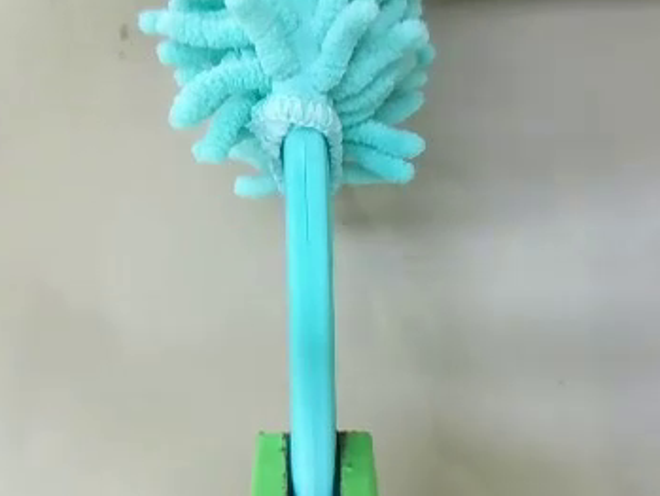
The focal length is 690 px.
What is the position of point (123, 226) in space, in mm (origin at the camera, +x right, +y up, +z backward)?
(-103, 11, -330)

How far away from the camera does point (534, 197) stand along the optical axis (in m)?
0.264

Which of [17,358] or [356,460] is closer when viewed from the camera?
[356,460]

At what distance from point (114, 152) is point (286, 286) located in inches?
4.76

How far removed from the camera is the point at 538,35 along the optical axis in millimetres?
272

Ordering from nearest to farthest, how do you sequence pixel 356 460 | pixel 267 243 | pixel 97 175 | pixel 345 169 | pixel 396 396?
pixel 356 460 < pixel 345 169 < pixel 396 396 < pixel 267 243 < pixel 97 175

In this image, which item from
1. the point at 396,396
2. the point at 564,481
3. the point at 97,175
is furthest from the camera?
the point at 97,175

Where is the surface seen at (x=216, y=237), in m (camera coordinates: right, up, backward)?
(-0.052, 0.005, -0.311)

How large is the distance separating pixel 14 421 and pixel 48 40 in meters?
0.221

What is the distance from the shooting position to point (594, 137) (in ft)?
0.847

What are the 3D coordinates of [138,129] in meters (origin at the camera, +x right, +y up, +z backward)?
(-0.097, 0.061, -0.334)

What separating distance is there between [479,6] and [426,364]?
15.5 centimetres

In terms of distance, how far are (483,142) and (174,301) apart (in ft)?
0.515

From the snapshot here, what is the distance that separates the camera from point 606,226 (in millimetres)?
252

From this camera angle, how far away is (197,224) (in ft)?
1.032

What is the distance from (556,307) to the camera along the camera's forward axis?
0.255 metres

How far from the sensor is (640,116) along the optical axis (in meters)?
0.253

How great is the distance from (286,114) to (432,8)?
17.8cm

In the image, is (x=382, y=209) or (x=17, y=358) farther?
(x=17, y=358)

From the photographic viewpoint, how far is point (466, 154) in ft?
0.905

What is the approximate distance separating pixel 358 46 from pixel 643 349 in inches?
6.62

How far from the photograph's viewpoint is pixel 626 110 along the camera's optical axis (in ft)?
0.836

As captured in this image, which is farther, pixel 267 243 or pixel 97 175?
pixel 97 175
